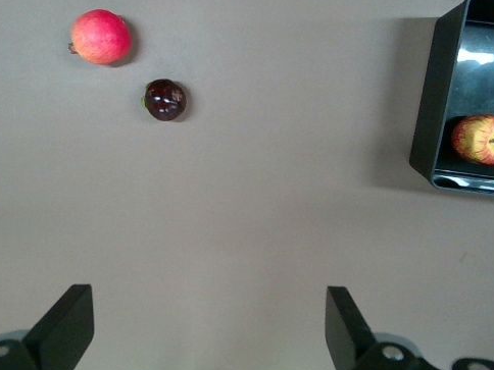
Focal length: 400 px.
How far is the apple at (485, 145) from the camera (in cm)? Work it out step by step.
True size ≈ 6.7 cm
Opposite edges: (485, 114), (485, 164)
Size in the image = 164 - 114 = 50 px
Depth = focal length * true size / size in the image = 400 * 6.7 / 50 = 53.6 cm
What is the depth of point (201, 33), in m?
0.585
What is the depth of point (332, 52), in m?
0.578
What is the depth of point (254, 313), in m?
0.651
